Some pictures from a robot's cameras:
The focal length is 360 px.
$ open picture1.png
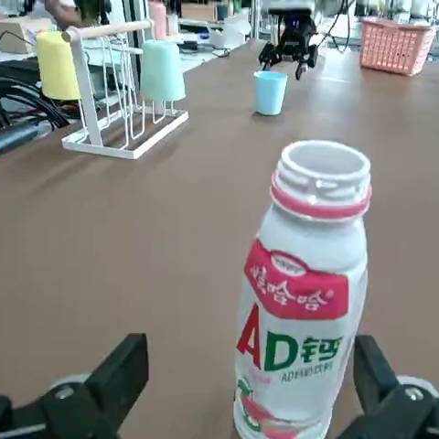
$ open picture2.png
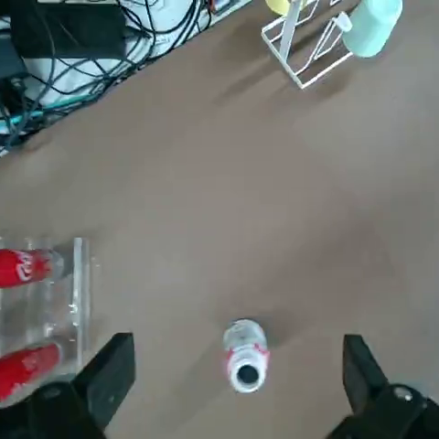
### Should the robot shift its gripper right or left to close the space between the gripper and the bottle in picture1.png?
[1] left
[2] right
[2]

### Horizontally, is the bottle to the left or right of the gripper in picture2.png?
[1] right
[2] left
[2]

